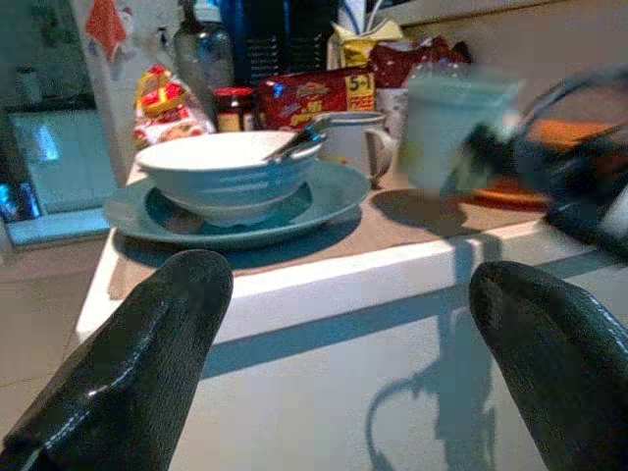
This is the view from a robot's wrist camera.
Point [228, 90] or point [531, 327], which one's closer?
point [531, 327]

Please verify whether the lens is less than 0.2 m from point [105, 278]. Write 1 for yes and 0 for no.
0

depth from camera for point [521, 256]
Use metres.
0.332

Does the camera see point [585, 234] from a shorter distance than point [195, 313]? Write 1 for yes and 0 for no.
0

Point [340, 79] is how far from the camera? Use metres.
0.586

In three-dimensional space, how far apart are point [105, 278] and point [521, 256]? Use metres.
0.325

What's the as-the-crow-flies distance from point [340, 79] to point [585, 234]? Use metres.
0.460

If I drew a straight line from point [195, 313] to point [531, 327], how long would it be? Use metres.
0.066

